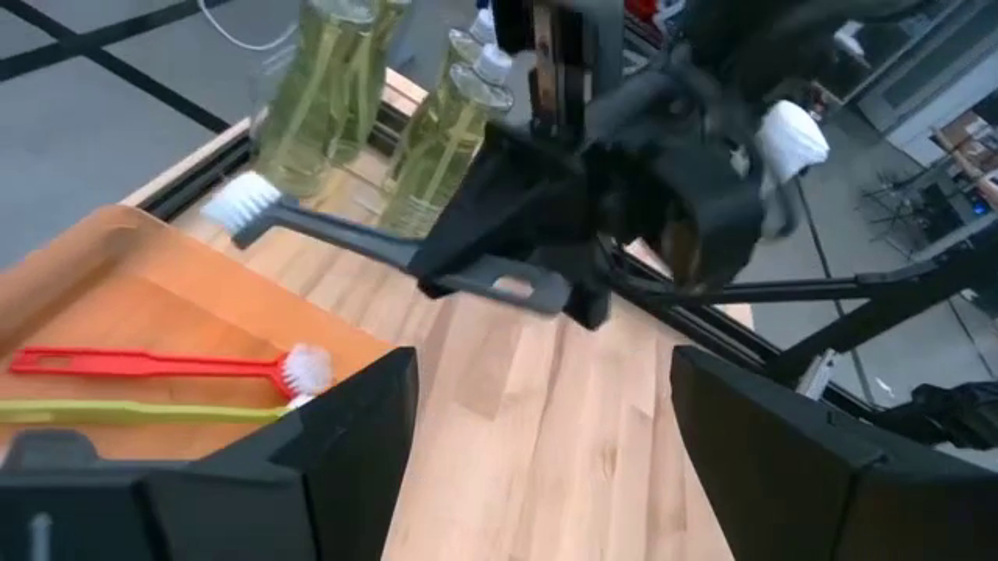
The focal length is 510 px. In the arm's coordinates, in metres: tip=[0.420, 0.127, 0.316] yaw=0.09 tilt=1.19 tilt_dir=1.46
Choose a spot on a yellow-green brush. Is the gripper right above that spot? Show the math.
Yellow-green brush: pixel (141, 412)
Spot straight below the gripper: below the image
Gap right in the image ≈ -0.134 m
Gap up in the image ≈ 0.110 m
Image right, in the arm's axes = (cos(yaw), sin(yaw)) = (cos(0.09), sin(0.09)) = (0.996, 0.090)
Image up, in the arm's axes = (-sin(yaw), cos(yaw)) = (-0.090, 0.996)
Move = gap right × image right + gap up × image up = -0.134 × (0.996, 0.090) + 0.110 × (-0.090, 0.996) = (-0.143, 0.098) m
Goal = tip + move = (0.420, 0.127) + (-0.143, 0.098) = (0.277, 0.225) m
Length of the move = √((-0.143)² + 0.098²) = 0.173 m
Lined up (within 0.02 m)? 0.173 ≥ 0.02, so no
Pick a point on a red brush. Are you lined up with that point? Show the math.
Red brush: pixel (155, 363)
Spot straight below the gripper: below the image
Gap right in the image ≈ -0.141 m
Gap up in the image ≈ 0.147 m
Image right, in the arm's axes = (cos(yaw), sin(yaw)) = (cos(0.09), sin(0.09)) = (0.996, 0.090)
Image up, in the arm's axes = (-sin(yaw), cos(yaw)) = (-0.090, 0.996)
Move = gap right × image right + gap up × image up = -0.141 × (0.996, 0.090) + 0.147 × (-0.090, 0.996) = (-0.154, 0.134) m
Goal = tip + move = (0.420, 0.127) + (-0.154, 0.134) = (0.266, 0.261) m
Length of the move = √((-0.154)² + 0.134²) = 0.204 m
Lined up (within 0.02 m)? 0.204 ≥ 0.02, so no
